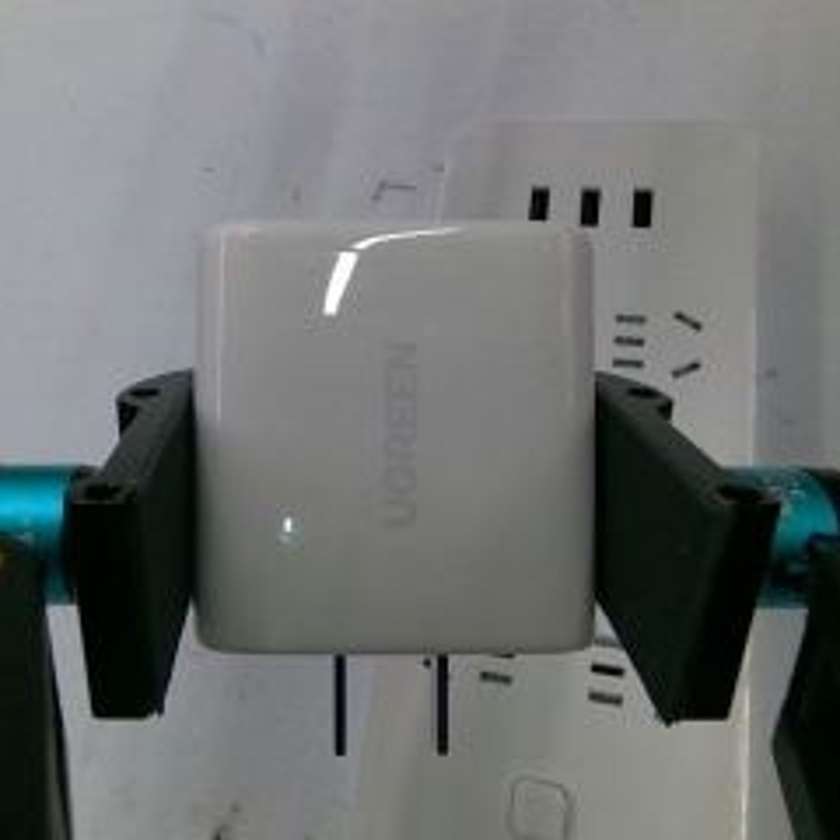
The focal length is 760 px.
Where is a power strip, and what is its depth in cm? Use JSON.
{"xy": [568, 764], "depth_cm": 17.4}
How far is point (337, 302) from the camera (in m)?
0.080
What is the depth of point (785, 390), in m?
0.216
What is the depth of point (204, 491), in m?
0.081
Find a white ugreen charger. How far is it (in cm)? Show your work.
Position in the image: (393, 372)
Opposite edges: (197, 437), (589, 437)
Apparent size = 589 - 197 = 392 px
Actual size ≈ 4.2 cm
Distance from the camera = focal length × actual size / apparent size = 760 × 4.2 / 392 = 8.1 cm
